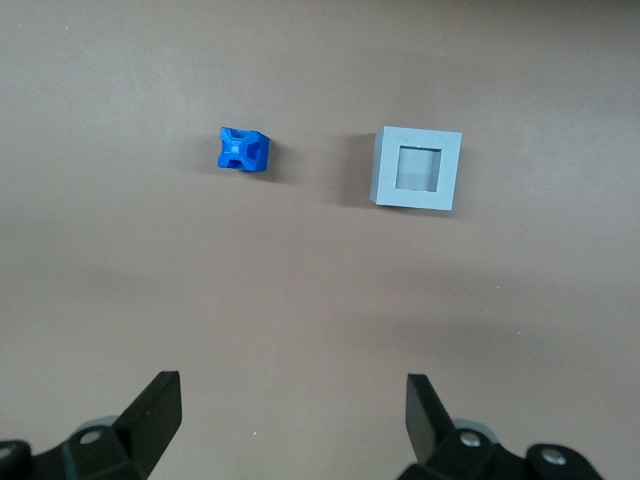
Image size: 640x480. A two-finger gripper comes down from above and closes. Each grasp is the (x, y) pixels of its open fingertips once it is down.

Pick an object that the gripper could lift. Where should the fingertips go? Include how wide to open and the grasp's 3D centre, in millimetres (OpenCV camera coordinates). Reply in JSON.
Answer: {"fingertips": [[244, 124], [244, 175]], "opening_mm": 60, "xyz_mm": [-97, -110, 468]}

